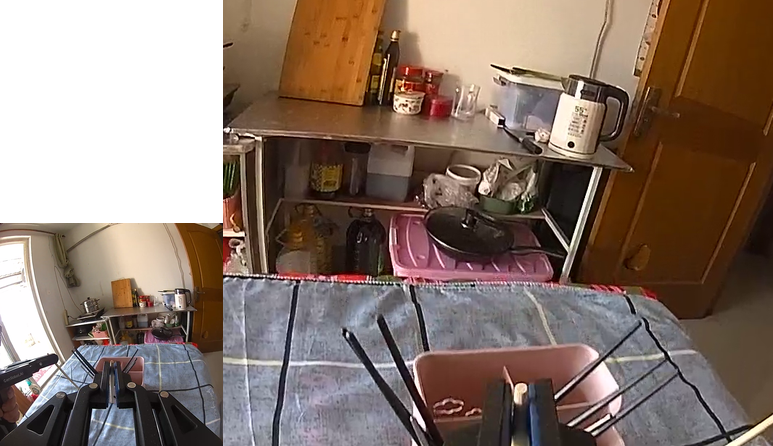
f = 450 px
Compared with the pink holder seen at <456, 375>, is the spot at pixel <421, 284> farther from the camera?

Yes

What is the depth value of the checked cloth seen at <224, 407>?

Roughly 0.36 meters

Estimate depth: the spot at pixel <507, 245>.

Roughly 1.47 meters

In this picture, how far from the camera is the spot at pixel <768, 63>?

Roughly 1.42 meters

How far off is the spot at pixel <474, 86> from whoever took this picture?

Roughly 1.51 meters

